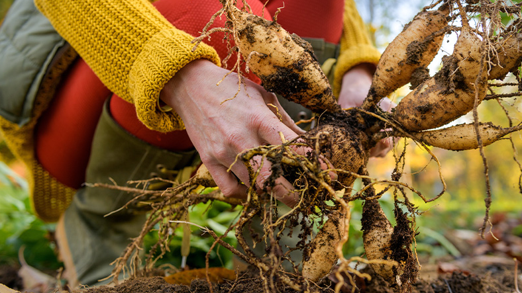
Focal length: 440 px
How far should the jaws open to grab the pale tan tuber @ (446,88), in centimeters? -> Close to 5.1 cm.
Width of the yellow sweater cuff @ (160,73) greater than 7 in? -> Nope.
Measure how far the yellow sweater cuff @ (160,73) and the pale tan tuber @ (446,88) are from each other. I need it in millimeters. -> That's roughly 282 mm.
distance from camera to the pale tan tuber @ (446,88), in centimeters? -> Maybe 44.7 cm.
